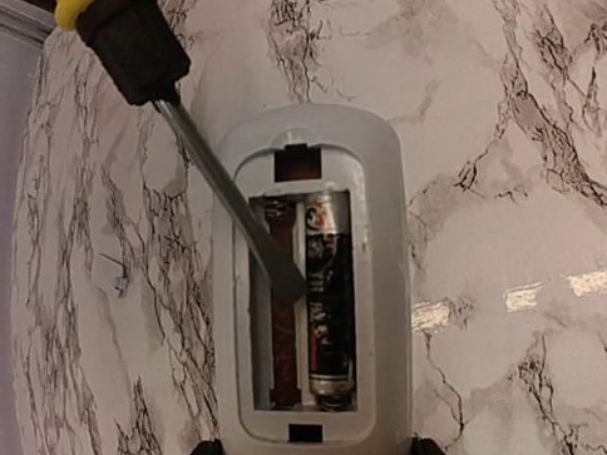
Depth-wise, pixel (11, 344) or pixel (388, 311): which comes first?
pixel (388, 311)

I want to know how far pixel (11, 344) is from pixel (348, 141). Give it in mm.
580

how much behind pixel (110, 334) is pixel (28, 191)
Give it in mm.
172

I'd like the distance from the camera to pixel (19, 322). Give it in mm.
450

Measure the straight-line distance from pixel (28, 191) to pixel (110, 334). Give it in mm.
306

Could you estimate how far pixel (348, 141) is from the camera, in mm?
88

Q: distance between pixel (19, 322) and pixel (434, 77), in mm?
535

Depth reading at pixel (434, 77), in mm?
199

